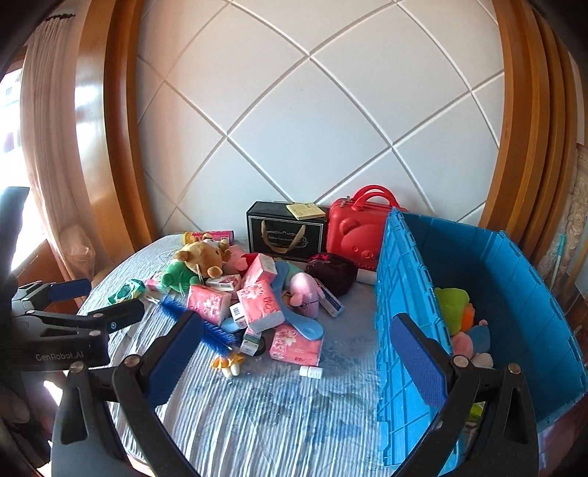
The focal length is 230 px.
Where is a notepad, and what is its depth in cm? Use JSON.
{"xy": [303, 210], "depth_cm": 76.6}
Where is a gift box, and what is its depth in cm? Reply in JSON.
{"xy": [287, 229], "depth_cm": 77.3}
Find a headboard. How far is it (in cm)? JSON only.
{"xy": [311, 121], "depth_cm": 68.1}
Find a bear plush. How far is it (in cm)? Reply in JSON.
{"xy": [200, 257], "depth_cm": 61.1}
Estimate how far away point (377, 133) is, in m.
0.663
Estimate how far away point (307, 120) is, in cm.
68.3
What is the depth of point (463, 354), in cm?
38.9
